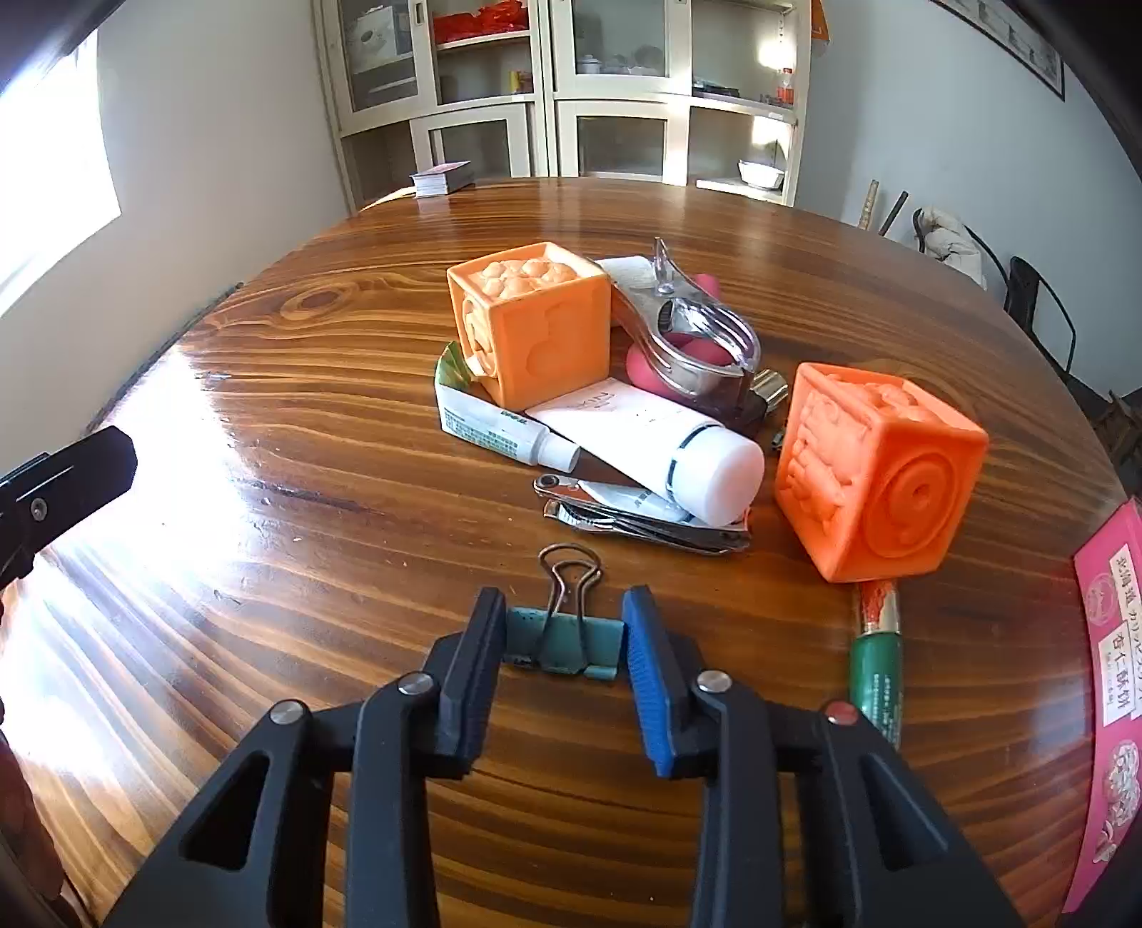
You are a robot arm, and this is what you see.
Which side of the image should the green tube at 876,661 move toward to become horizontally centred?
Left
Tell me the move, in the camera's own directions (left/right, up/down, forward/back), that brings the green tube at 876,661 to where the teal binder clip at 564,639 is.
9.2 centimetres left, 0.9 centimetres up, 1.8 centimetres forward
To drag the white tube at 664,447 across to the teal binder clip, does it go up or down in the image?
Down
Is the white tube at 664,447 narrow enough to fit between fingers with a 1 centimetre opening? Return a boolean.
False
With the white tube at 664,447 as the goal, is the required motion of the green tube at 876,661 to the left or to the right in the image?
Left
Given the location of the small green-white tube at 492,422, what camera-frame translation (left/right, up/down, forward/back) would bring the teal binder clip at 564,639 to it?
2.6 centimetres left, 6.6 centimetres up, 4.7 centimetres forward
